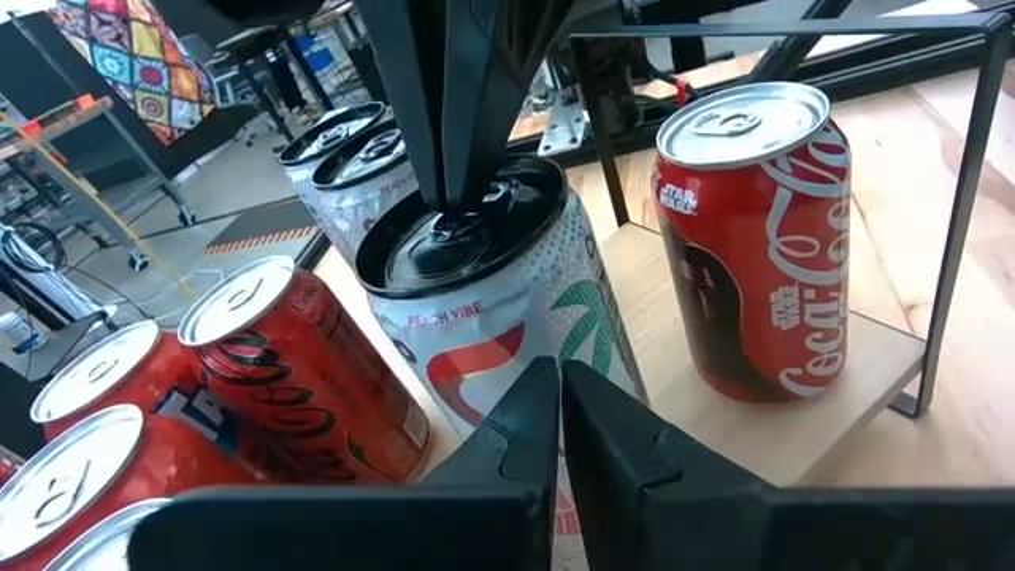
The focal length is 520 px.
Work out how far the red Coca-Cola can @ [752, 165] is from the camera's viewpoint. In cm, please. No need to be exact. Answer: Estimated at 16 cm.
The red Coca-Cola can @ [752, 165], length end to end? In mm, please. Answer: Maybe 129 mm.
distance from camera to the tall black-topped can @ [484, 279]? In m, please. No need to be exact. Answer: Roughly 0.11 m from the viewpoint.
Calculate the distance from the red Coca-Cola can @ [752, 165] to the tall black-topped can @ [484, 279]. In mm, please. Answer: Approximately 98 mm.
